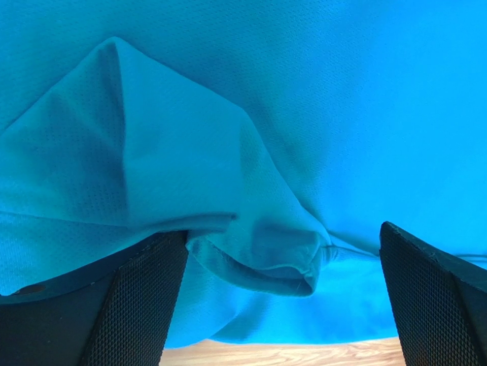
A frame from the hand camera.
- How far forward is the teal cloth @ 266,125, measured from the fingertips along where the gripper points? Report lengths in cm. Number only.
= 3.9
